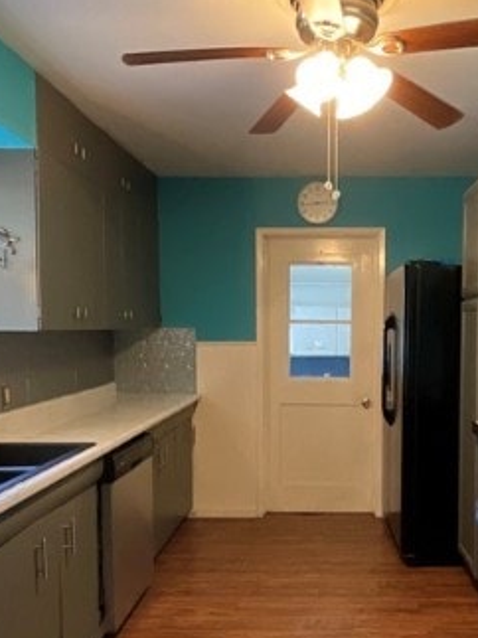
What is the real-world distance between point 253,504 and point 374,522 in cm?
89

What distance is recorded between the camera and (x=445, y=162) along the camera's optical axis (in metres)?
4.25

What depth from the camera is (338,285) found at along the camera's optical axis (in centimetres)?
480

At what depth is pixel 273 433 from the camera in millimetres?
4850

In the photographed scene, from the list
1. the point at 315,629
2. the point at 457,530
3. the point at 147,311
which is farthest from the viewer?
the point at 147,311

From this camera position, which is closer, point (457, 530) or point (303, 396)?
point (457, 530)

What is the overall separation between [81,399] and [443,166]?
2.81m

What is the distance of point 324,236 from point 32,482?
3090mm

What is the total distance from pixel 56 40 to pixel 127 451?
1758 mm

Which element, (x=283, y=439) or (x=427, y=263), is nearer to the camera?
(x=427, y=263)

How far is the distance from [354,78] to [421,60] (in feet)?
2.85

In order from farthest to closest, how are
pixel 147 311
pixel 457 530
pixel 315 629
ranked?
1. pixel 147 311
2. pixel 457 530
3. pixel 315 629

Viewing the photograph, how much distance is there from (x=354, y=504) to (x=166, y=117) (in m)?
2.99

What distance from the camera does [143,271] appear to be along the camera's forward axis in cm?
449

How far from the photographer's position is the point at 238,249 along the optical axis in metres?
4.82

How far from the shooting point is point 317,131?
3.67 metres

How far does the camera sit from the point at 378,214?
4658mm

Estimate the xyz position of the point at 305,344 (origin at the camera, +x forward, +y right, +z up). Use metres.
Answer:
(4.82, 0.51, -0.21)

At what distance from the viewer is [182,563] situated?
12.5 feet

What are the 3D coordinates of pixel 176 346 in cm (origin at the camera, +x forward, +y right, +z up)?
(486, -43, -22)

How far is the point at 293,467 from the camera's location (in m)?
4.83

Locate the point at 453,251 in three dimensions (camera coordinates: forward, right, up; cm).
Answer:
(465, 158, 48)
